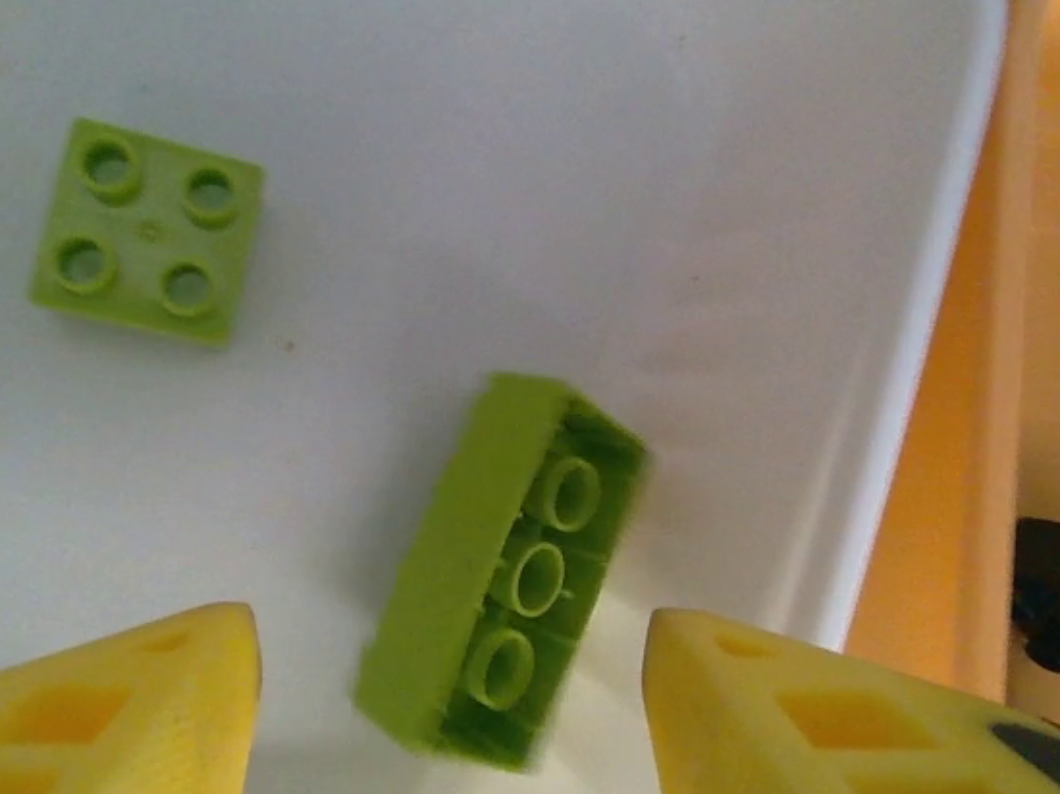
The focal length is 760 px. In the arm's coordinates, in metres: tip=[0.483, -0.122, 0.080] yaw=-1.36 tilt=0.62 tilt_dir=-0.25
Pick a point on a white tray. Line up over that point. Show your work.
White tray: at (644, 151)
Spot straight below the gripper: (361, 567)
Gap right in the picture ≈ 0.060 m
Gap up in the picture ≈ 0.089 m
Picture right, in the arm's axes = (cos(yaw), sin(yaw)) = (cos(-1.36), sin(-1.36)) = (0.209, -0.978)
Picture up, in the arm's axes = (-sin(yaw), cos(yaw)) = (0.978, 0.209)
Move = gap right × picture right + gap up × picture up = 0.060 × (0.209, -0.978) + 0.089 × (0.978, 0.209) = (0.100, -0.040) m
New position = tip + move = (0.483, -0.122) + (0.100, -0.040) = (0.583, -0.162) m
Length of the move = √(0.100² + (-0.040)²) = 0.108 m
Lined up to begin with (within 0.02 m)? 0.108 ≥ 0.02, so no
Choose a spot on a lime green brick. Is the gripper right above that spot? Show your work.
Lime green brick: at (153, 222)
Spot straight below the gripper: (361, 567)
Gap right in the picture ≈ -0.039 m
Gap up in the picture ≈ 0.061 m
Picture right, in the arm's axes = (cos(yaw), sin(yaw)) = (cos(-1.36), sin(-1.36)) = (0.209, -0.978)
Picture up, in the arm's axes = (-sin(yaw), cos(yaw)) = (0.978, 0.209)
Move = gap right × picture right + gap up × picture up = -0.039 × (0.209, -0.978) + 0.061 × (0.978, 0.209) = (0.052, 0.051) m
New position = tip + move = (0.483, -0.122) + (0.052, 0.051) = (0.535, -0.071) m
Length of the move = √(0.052² + 0.051²) = 0.073 m
Lined up (within 0.02 m)? 0.073 ≥ 0.02, so no
